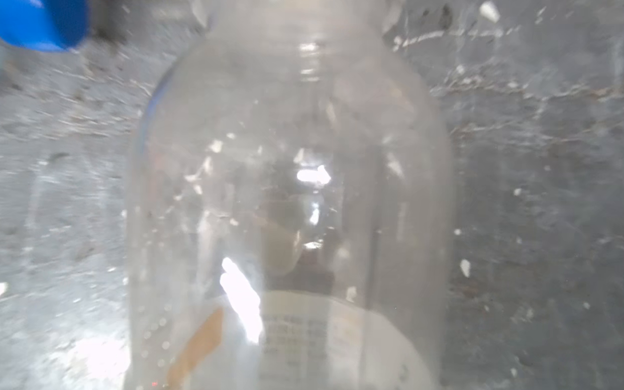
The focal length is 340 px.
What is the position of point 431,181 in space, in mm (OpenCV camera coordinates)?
(51, -5, 152)

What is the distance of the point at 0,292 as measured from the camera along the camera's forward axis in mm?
135

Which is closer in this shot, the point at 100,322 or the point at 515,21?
the point at 100,322

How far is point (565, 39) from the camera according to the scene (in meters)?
0.163

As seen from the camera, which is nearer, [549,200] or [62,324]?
[62,324]

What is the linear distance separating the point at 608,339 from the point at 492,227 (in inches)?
2.68

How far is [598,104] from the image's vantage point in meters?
0.162

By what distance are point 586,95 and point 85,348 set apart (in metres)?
0.243

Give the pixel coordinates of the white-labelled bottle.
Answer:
(288, 224)

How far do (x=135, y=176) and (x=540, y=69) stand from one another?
0.601 feet

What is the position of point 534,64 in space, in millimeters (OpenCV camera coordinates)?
(97, -53, 161)

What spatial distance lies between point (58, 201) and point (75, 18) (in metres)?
0.071

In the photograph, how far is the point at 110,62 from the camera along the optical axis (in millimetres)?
145

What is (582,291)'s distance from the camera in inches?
6.18

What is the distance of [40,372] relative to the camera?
0.441 feet

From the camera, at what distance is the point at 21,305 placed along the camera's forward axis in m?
0.136

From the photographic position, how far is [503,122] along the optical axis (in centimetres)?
15.8
